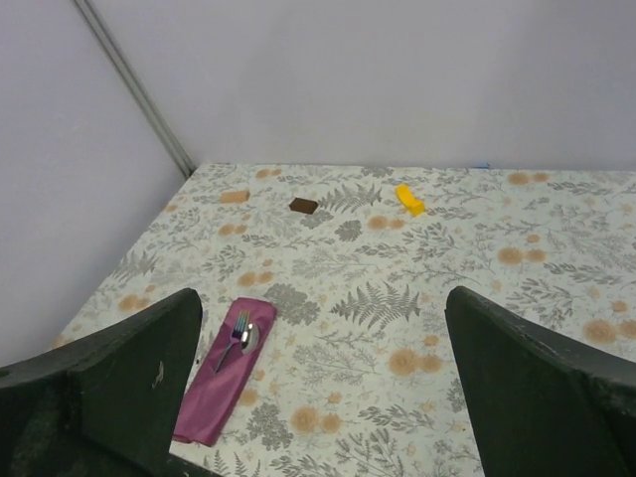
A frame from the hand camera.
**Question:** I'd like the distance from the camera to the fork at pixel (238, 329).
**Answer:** 756 millimetres, roughly.

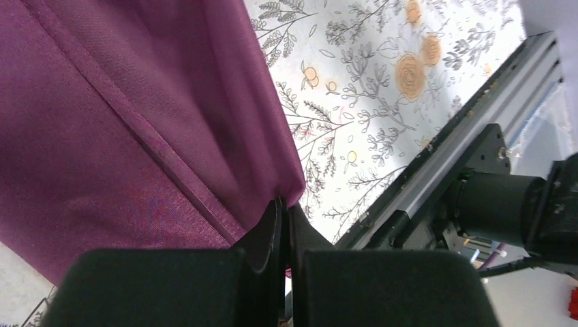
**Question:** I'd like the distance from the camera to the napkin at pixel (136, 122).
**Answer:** 148 millimetres, roughly.

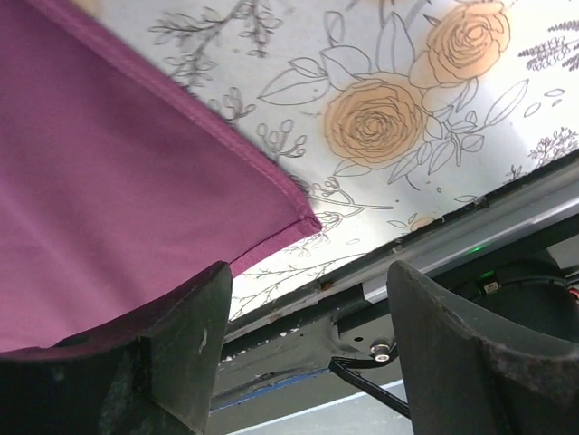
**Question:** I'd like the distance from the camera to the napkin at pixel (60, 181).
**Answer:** 173 millimetres, roughly.

